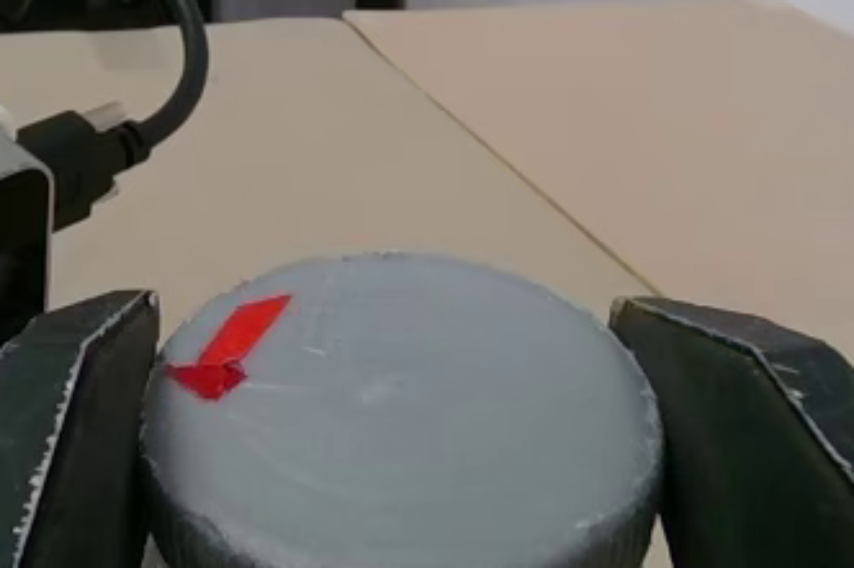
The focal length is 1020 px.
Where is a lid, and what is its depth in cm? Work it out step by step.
Location: (405, 463)
Opposite edges: (147, 461), (659, 461)
Span in the image = 659 - 147 = 512 px
Real span ≈ 4.3 cm
Distance from the camera = focal length · real span / span in the image = 1020 · 4.3 / 512 = 8.6 cm
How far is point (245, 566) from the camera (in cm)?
7.6
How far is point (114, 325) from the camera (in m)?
0.086
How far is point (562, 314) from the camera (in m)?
0.100
